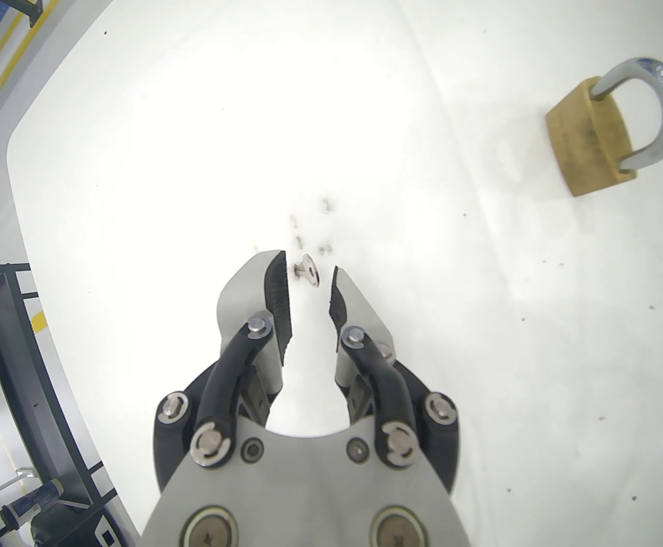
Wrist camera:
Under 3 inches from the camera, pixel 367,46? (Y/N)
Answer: N.
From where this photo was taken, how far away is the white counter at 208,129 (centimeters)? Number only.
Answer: 17.5
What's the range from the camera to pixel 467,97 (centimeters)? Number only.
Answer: 12.7
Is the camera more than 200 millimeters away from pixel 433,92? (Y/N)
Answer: N.
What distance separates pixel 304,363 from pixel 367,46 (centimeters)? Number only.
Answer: 20.1
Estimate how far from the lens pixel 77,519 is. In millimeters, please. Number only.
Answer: 631
